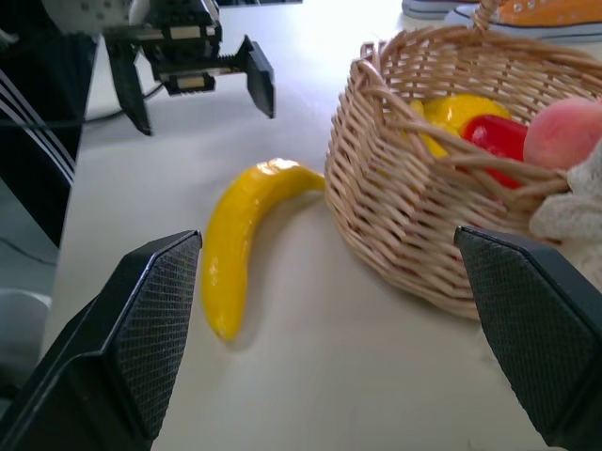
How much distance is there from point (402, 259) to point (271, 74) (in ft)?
0.51

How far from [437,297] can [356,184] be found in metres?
0.08

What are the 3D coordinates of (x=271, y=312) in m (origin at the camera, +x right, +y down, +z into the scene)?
(-0.015, 0.053, 0.225)

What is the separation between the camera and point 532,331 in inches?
2.75

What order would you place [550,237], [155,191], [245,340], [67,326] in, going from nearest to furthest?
1. [67,326]
2. [550,237]
3. [245,340]
4. [155,191]

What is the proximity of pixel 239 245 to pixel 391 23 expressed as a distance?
1.846 feet

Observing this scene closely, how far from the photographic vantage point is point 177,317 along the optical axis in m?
0.08

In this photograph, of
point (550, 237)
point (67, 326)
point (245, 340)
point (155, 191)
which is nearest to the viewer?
point (67, 326)

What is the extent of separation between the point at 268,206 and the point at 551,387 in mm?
215

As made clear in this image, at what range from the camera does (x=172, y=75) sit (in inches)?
11.21

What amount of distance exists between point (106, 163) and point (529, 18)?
599 millimetres

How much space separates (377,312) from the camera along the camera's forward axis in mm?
225

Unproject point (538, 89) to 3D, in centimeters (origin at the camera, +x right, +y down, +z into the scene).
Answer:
(18.3, -10.2, 27.6)

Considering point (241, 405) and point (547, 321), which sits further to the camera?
point (241, 405)

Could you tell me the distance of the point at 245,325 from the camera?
21.8cm

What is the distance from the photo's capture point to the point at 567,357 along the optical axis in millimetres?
61

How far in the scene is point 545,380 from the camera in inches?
2.61

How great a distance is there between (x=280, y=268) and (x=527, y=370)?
185 millimetres

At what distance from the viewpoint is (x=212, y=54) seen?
28.5 centimetres

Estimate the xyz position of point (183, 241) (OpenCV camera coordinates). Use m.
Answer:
(-0.028, 0.004, 0.091)

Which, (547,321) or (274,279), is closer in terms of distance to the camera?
(547,321)

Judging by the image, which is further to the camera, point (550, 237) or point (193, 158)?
point (193, 158)

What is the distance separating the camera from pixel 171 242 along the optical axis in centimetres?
8.5
